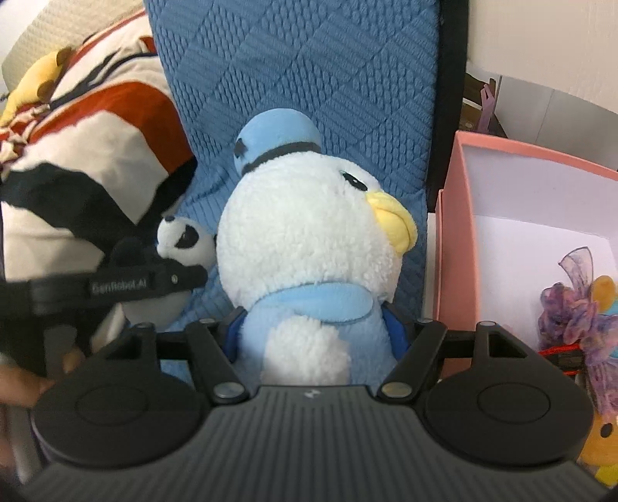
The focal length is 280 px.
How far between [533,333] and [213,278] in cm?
37.7

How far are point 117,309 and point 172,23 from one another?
37.8cm

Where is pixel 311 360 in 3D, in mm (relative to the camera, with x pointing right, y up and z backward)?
(0, -39, -89)

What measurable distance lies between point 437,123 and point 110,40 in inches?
32.72

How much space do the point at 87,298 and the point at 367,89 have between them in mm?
312

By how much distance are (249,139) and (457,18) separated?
0.214 metres

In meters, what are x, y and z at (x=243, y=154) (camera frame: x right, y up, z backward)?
(-0.040, 0.052, -0.156)

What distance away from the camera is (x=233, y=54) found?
0.278m

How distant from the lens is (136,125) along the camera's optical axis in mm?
345

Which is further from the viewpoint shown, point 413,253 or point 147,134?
point 147,134

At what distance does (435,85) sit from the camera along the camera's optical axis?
0.241m

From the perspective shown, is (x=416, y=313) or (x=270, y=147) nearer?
(x=270, y=147)

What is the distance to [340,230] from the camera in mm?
116

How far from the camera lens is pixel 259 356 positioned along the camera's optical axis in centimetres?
9.5

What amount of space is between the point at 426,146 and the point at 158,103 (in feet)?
1.332

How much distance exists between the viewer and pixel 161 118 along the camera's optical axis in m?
0.381

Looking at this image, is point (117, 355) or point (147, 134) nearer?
point (117, 355)

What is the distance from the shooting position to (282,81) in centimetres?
29.7

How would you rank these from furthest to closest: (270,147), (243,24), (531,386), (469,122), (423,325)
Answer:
(469,122), (243,24), (270,147), (423,325), (531,386)

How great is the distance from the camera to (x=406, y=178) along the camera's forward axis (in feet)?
1.120

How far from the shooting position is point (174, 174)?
1.350 feet

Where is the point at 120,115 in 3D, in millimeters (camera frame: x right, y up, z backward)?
(-291, 194, -330)

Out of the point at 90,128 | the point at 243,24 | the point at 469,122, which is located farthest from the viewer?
the point at 469,122
